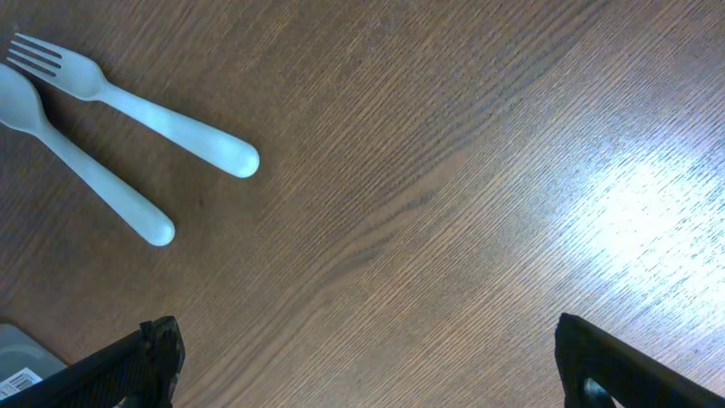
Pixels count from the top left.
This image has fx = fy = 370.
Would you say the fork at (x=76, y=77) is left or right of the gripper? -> Left, I think.
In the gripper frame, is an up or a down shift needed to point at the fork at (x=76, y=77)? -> It's up.
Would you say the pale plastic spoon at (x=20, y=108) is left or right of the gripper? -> Left, I think.
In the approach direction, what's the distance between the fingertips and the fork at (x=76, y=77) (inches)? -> Close to 6.4 in.
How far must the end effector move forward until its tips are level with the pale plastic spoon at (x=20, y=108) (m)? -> The pale plastic spoon at (x=20, y=108): 0.158 m.
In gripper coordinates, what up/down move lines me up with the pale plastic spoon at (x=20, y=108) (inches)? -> Go 1.2 in up.
